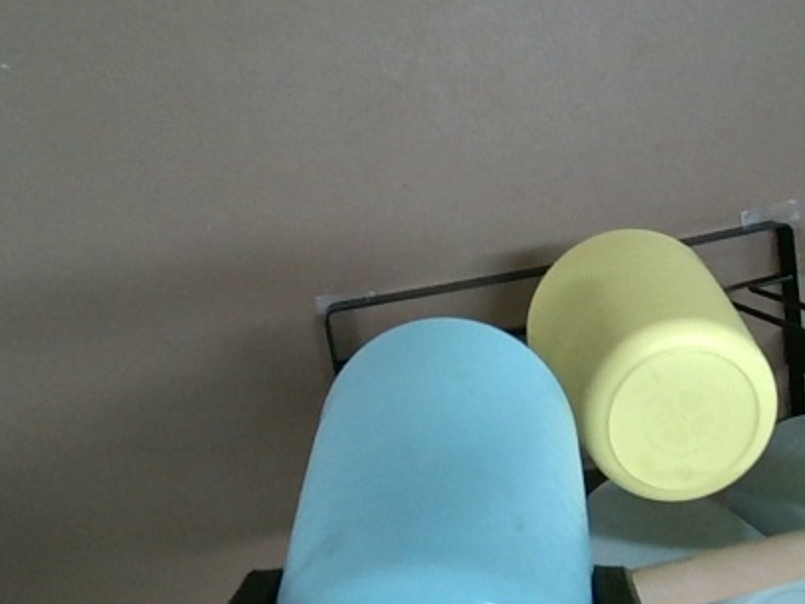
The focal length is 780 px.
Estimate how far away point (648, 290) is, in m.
0.234
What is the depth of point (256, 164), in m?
0.339
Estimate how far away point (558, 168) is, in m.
0.362
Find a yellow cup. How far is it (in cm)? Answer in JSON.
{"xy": [662, 369], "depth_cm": 21.5}
